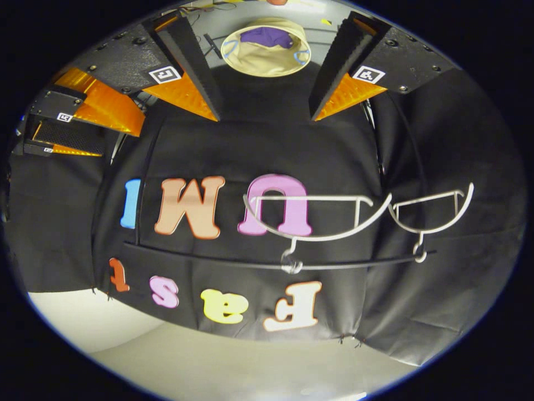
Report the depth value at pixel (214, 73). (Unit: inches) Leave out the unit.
30.8
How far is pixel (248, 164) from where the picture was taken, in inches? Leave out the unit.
27.9
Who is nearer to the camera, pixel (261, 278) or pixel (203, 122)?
pixel (261, 278)
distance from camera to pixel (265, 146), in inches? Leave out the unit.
28.1
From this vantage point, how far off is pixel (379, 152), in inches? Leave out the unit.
27.0
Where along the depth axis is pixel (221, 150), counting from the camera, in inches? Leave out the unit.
28.6
